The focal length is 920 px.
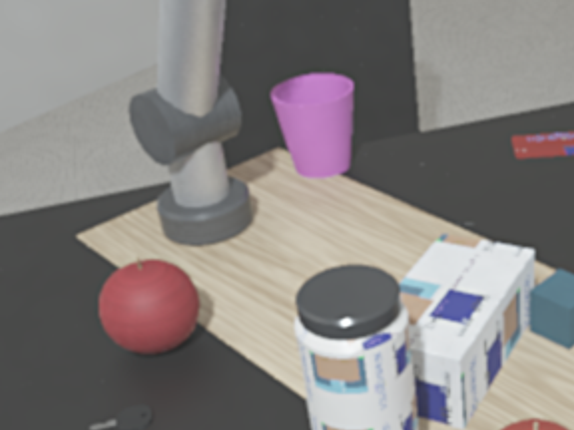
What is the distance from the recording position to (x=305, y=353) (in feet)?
1.775

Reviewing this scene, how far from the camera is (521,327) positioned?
0.710 meters

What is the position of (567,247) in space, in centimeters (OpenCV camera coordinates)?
(25.5, 3.0, 81.9)

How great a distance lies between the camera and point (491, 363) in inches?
26.04

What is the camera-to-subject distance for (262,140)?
6.988 ft

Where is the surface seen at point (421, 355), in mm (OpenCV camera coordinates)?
(91, 96, 621)

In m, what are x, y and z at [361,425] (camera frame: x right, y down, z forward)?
(0.044, 0.126, 0.548)

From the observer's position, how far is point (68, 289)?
879mm

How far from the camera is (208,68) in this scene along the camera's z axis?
0.827m

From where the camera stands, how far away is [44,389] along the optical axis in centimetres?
75.3

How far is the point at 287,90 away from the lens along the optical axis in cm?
102.0

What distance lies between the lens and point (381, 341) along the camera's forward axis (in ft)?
1.721
